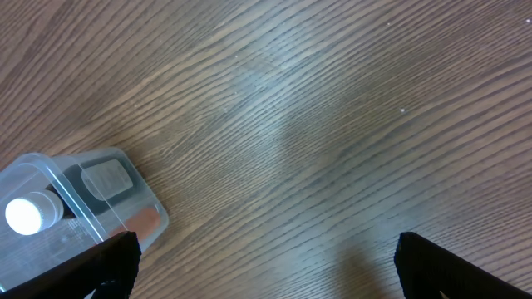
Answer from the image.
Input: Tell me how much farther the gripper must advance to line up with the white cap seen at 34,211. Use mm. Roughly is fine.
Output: 88 mm
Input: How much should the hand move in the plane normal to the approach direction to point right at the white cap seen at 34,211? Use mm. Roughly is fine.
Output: Left by 171 mm and down by 54 mm
